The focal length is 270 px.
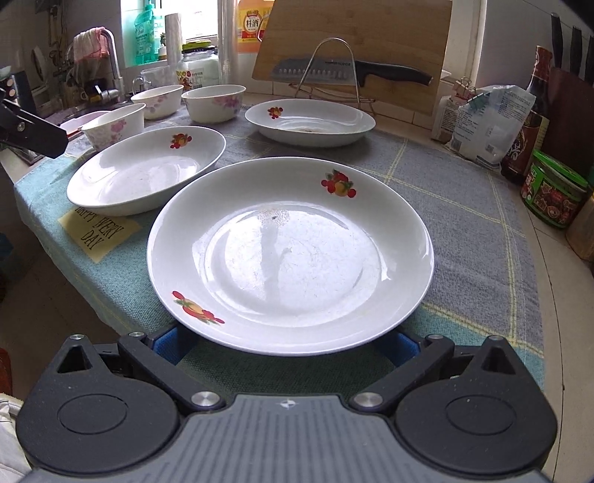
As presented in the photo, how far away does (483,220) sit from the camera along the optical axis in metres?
0.240

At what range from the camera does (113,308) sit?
0.162 meters

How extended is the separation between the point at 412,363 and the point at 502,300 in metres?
0.162

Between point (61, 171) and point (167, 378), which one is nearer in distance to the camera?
point (167, 378)

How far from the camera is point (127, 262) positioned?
7.30 inches

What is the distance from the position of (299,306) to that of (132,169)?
26.7 centimetres

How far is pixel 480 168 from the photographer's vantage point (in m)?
0.340

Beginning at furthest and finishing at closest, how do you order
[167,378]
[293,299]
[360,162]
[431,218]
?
1. [360,162]
2. [431,218]
3. [293,299]
4. [167,378]

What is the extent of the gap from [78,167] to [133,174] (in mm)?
148

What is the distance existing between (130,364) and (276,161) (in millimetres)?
201

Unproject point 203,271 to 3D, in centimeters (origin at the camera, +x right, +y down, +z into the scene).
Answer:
(-5.5, 1.0, 17.4)

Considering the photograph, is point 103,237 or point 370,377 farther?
point 103,237

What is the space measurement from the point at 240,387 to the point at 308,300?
6.4 cm

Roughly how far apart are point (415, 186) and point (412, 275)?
16.8 centimetres

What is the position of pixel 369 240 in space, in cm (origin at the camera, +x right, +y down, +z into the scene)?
(6.1, -1.1, 19.8)

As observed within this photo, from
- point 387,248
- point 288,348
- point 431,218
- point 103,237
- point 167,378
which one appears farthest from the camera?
point 431,218

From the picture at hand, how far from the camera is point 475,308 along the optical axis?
6.40 inches

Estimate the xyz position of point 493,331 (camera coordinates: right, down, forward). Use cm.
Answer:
(14.3, 5.3, 14.8)

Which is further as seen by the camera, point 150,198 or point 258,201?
point 258,201

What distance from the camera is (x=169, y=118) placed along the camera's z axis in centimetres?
45.4

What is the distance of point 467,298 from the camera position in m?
0.169

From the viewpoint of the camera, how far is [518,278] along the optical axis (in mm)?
180

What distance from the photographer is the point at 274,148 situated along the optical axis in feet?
1.087
